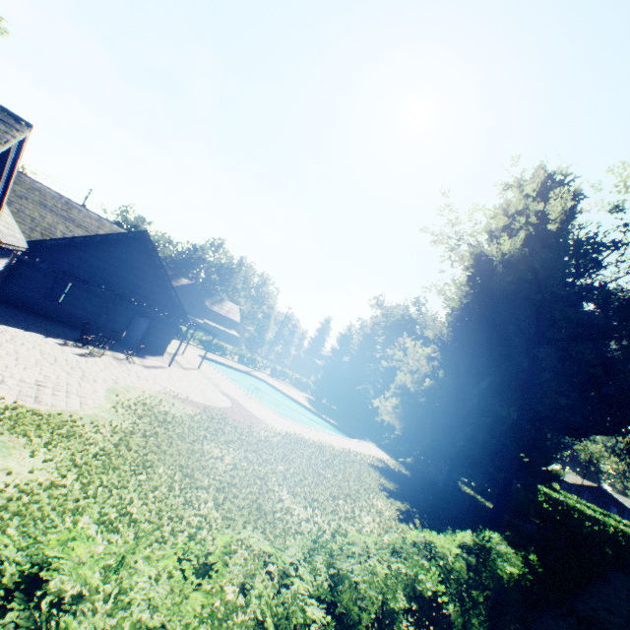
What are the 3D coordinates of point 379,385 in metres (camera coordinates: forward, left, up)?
(38.34, -7.85, -8.57)

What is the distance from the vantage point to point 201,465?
9.20 meters

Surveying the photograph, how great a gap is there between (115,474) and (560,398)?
2205cm

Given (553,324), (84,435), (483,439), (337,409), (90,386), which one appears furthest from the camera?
(337,409)

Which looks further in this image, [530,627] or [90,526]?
[530,627]

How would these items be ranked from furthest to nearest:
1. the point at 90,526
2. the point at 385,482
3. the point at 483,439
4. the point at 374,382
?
the point at 374,382 > the point at 483,439 > the point at 385,482 > the point at 90,526

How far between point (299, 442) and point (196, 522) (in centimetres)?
1058

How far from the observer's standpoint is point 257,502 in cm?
840

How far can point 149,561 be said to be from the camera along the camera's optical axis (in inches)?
124

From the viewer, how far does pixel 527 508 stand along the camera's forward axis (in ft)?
85.9

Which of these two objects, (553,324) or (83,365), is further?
(553,324)

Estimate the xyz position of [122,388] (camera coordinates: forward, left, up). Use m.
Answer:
(12.88, 7.87, -3.00)

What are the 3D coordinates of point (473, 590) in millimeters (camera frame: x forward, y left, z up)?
(5961, -3008, -5207)

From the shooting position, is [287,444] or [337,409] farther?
[337,409]

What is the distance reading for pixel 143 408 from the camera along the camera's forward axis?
38.0 feet

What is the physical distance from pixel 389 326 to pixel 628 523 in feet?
182

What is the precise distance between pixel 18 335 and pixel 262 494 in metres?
12.9

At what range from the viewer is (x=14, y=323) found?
15.1 m

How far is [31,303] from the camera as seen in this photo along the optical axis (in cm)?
1908

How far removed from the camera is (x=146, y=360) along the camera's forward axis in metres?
20.1

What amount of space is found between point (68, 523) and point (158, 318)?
20.1m

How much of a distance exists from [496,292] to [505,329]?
7.75 feet

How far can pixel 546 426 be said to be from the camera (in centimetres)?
1955
